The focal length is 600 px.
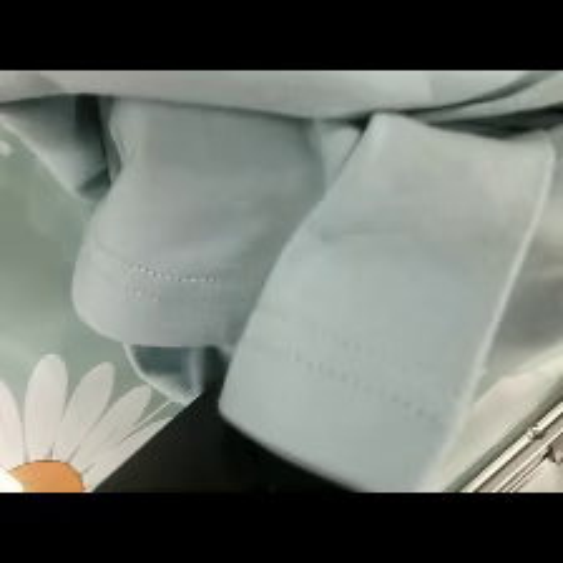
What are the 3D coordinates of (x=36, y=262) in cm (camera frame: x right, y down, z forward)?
(-7.2, -0.9, 19.3)

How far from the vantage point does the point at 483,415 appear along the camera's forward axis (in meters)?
0.346

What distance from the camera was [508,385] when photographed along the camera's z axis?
0.347 meters

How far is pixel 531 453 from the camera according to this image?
0.380 m

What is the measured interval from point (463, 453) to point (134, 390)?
0.704 ft

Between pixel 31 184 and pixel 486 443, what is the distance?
296 mm

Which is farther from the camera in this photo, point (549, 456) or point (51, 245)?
point (549, 456)

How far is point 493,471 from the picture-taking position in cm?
37.0

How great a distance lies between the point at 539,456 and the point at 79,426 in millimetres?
300

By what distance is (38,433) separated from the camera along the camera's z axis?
0.218 meters

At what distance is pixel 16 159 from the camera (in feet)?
0.584

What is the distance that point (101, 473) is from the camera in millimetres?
237

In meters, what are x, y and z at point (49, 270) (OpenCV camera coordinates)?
(-0.069, -0.007, 0.196)

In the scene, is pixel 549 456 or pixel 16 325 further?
pixel 549 456

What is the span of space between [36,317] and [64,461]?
0.201ft

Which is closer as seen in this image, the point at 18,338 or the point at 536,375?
the point at 18,338

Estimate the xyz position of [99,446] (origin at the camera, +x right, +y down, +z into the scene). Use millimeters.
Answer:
(-62, 59, 232)

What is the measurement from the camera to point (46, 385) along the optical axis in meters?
0.212

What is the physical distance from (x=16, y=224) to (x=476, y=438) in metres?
0.282

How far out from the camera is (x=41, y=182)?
18.4 cm

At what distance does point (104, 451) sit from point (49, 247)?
0.283 ft
